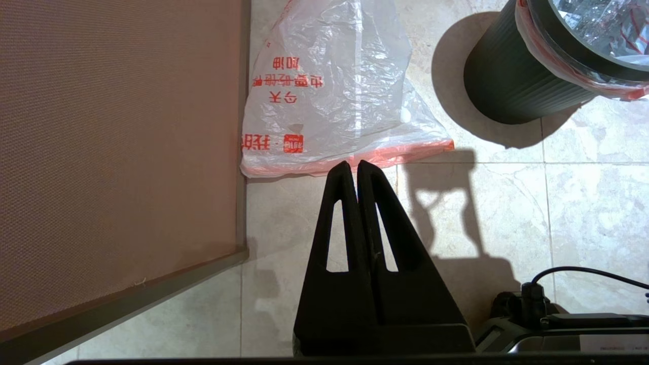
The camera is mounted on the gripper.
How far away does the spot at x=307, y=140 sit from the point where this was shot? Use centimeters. That's 59.7cm.
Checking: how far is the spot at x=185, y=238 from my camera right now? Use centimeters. I'd estimate 38.7cm.
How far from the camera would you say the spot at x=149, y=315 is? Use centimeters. About 63.3cm.
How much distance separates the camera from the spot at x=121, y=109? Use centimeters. I'd estimate 26.9cm.
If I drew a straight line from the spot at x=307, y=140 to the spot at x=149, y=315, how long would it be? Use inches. Looks like 17.7in.
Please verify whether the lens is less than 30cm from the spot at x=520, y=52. nope
